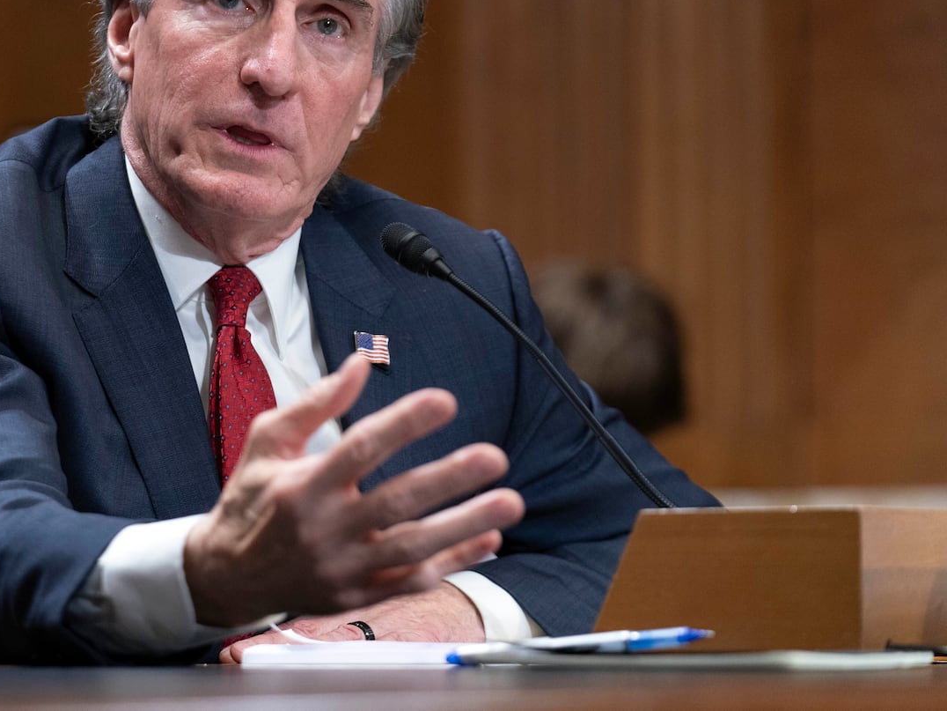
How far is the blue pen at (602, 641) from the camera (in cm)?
280.6
